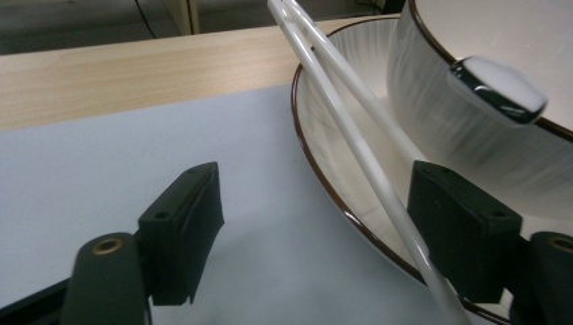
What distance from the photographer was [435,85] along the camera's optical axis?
0.088 m

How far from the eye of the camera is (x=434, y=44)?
0.284ft

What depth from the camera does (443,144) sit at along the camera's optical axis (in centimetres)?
9.5

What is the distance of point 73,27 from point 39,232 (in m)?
1.561

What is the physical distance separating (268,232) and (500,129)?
88 mm

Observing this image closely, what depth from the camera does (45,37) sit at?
1220 millimetres

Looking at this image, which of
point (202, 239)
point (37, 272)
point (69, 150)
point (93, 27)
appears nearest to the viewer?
point (202, 239)

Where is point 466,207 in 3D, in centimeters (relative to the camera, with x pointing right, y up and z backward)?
(4.1, -1.0, -6.6)

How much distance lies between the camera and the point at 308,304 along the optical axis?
0.354ft

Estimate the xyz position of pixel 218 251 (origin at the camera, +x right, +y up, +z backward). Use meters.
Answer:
(-0.027, -0.035, -0.116)

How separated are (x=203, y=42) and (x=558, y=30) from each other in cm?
22.1

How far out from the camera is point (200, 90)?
0.204m

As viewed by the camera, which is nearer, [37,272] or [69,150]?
[37,272]

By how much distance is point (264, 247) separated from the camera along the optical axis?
0.119 meters

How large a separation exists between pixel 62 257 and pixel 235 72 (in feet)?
0.522

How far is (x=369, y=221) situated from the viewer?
0.398ft

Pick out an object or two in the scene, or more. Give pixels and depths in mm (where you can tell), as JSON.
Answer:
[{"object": "plate", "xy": [320, 145]}, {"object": "chopsticks", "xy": [346, 122]}, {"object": "bowl", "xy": [431, 129], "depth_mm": 97}]
